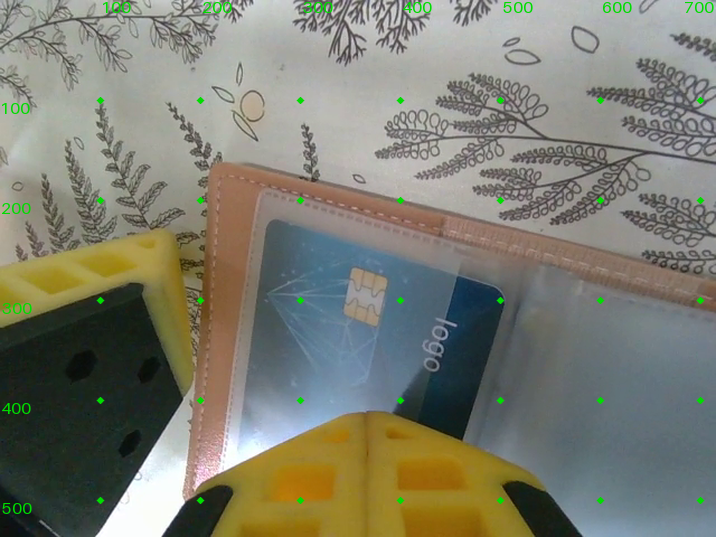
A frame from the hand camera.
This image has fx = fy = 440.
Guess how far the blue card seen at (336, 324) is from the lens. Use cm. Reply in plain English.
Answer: The distance from the camera to the blue card seen at (336, 324) is 10.5 cm.
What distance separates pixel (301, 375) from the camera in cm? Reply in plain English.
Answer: By my estimate, pixel (301, 375) is 11.3 cm from the camera.
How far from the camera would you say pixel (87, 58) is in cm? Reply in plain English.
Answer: Pixel (87, 58) lies at roughly 12.8 cm from the camera.
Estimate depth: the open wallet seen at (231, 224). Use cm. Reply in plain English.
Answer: The open wallet seen at (231, 224) sits 11.3 cm from the camera.
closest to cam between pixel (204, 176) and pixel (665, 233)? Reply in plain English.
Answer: Looking at pixel (204, 176) and pixel (665, 233), what sits nearer the lens is pixel (665, 233).
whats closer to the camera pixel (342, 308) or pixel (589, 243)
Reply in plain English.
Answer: Between pixel (342, 308) and pixel (589, 243), the one more in the foreground is pixel (589, 243).
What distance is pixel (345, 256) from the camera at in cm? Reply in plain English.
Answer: The photo places pixel (345, 256) at a depth of 10.0 cm.
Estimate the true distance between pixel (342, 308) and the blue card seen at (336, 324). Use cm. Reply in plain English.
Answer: In the real scene, pixel (342, 308) and the blue card seen at (336, 324) are separated by 0.5 cm, point to point.
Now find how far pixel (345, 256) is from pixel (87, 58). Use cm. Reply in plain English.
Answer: Measured in 3D, the distance from pixel (87, 58) to pixel (345, 256) is 10.1 cm.
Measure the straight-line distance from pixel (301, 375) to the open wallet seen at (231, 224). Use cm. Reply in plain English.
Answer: The straight-line distance between pixel (301, 375) and the open wallet seen at (231, 224) is 4.3 cm.
